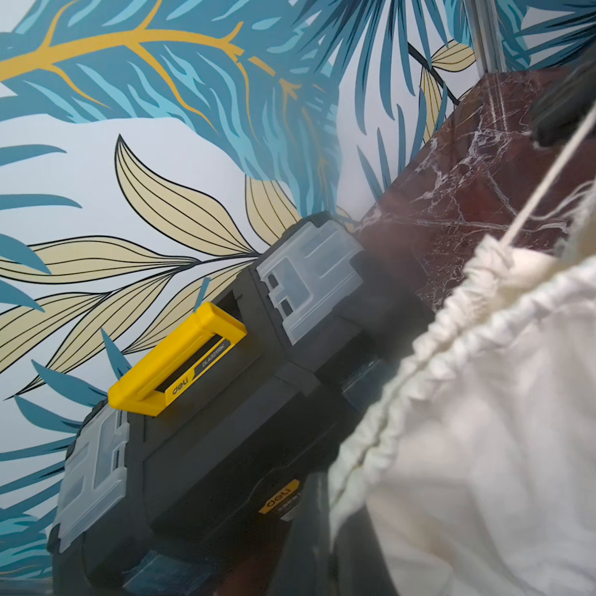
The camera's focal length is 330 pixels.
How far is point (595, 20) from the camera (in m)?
0.549
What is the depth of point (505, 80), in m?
0.642
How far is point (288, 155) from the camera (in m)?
0.538
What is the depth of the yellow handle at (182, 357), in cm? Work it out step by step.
Actual span ≈ 12.5 cm
Endpoints: (124, 410), (229, 315)
Span in the image = √((229 - 124)² + (410 - 315)²) = 142 px
Distance = focal length · actual span / span in the image = 330 · 12.5 / 142 = 29.0 cm
